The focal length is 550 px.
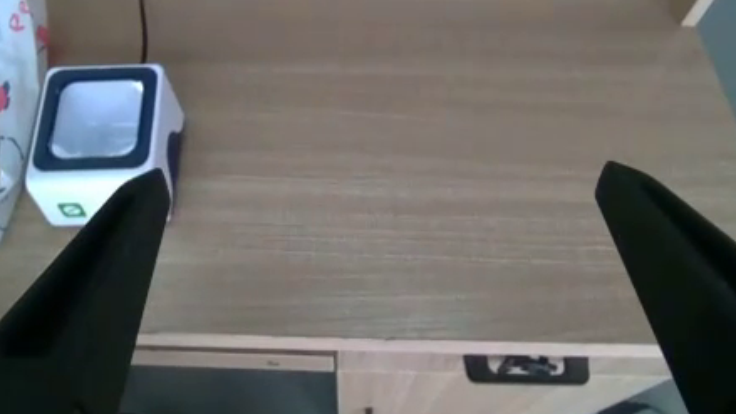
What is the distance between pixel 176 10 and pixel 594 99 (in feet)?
1.36

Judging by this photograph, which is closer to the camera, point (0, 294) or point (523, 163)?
point (0, 294)

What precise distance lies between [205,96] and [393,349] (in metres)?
0.28

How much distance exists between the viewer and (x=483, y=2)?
580mm

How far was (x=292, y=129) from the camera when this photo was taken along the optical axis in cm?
47.8

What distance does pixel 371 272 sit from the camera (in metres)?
0.41

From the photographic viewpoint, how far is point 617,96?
0.52 metres

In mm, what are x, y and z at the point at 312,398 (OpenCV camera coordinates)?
(-107, 369, 1052)

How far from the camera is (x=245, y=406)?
40.78 inches

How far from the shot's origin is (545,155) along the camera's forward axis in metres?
0.48

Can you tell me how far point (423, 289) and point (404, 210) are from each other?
6.8 cm

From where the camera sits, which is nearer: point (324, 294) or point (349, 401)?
point (324, 294)

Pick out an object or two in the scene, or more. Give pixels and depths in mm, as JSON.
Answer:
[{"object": "scanner", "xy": [98, 139], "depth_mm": 390}]

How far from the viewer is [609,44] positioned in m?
0.56

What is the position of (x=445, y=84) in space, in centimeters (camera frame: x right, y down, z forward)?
(7.1, -11.4, 51.6)

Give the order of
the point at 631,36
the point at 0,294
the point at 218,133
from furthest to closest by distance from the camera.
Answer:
the point at 631,36 → the point at 218,133 → the point at 0,294

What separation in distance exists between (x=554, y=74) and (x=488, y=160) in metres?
0.13

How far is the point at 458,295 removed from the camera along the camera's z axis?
1.338 ft
